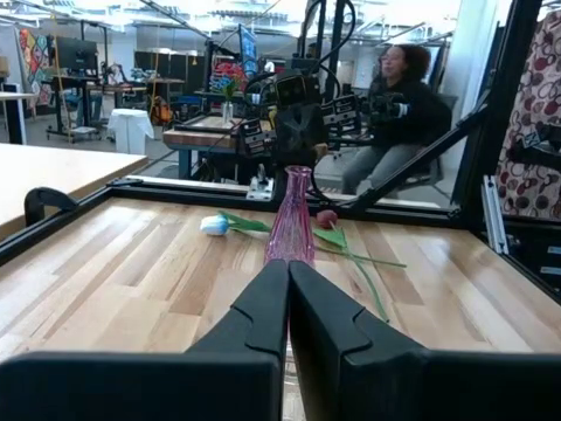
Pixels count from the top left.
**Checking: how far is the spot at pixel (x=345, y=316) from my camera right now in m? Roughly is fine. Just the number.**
0.07

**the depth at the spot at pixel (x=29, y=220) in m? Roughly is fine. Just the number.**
0.65

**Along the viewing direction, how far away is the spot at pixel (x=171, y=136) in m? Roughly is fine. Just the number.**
1.78

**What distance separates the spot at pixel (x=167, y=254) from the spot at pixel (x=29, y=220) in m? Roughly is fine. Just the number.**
0.30

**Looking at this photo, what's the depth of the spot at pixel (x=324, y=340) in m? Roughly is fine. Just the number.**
0.07

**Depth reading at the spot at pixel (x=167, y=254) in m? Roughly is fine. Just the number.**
0.56

